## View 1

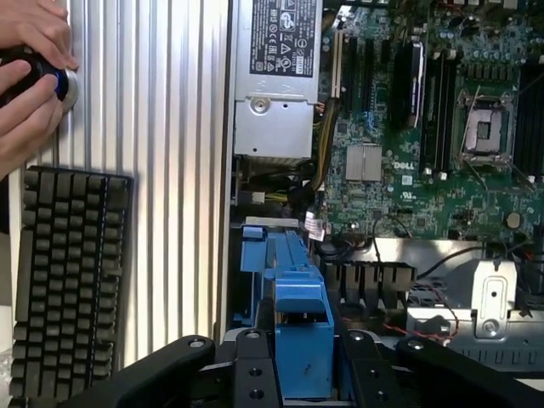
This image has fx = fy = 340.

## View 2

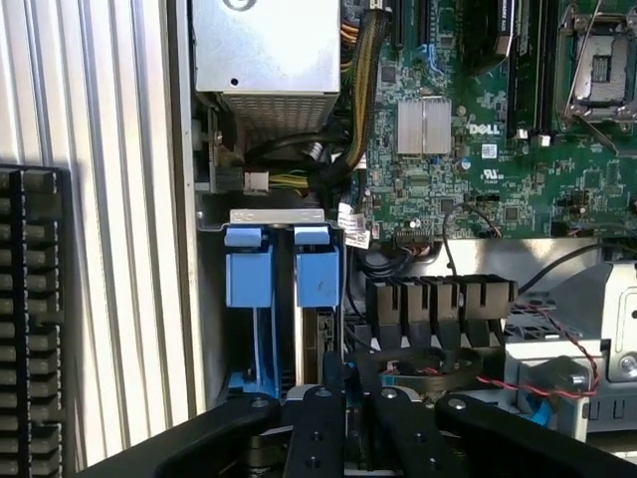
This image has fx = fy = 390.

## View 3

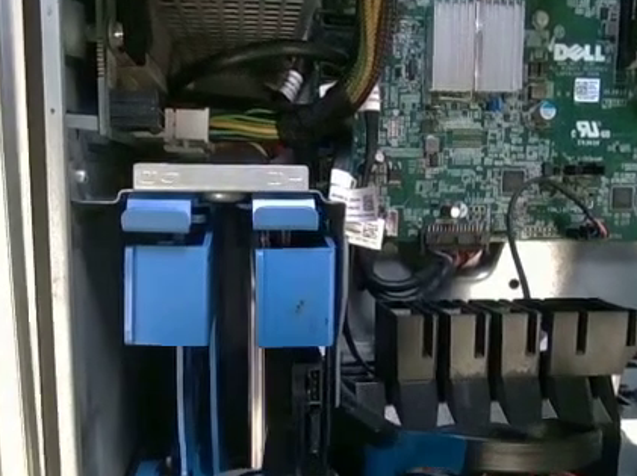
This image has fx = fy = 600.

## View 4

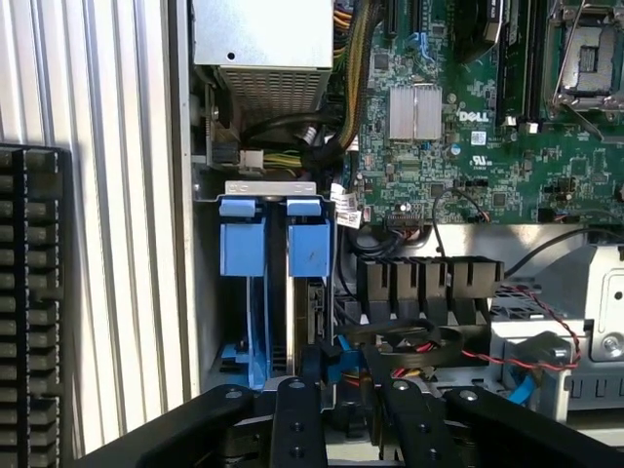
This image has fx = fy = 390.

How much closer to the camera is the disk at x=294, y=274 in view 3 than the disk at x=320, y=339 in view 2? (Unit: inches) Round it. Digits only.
2
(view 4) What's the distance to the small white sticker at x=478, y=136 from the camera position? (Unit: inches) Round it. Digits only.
13
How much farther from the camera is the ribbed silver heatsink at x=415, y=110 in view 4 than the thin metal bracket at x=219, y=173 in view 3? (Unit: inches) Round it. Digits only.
7
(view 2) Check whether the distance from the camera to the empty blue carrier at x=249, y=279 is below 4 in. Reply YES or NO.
NO.
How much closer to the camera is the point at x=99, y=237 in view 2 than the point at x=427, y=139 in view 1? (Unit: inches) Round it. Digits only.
3
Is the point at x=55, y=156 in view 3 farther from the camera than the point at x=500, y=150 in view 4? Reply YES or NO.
NO.
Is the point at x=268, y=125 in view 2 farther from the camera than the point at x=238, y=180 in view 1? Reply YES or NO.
NO.
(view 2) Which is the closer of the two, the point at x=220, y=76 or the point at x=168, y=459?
point at x=168, y=459
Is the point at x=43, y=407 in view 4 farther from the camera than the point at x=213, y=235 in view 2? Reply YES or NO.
YES.
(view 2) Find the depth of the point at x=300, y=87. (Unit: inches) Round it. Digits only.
7
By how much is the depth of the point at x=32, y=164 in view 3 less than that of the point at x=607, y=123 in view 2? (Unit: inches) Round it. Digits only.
8
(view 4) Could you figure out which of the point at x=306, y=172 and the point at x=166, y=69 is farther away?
point at x=166, y=69
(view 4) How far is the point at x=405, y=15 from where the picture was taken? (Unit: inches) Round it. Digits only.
12
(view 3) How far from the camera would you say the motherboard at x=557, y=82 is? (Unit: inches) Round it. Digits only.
12
